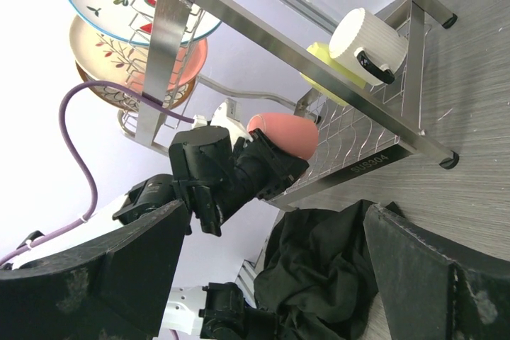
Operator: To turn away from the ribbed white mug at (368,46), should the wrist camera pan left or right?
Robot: Left
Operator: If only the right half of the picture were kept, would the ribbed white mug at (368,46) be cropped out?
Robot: No
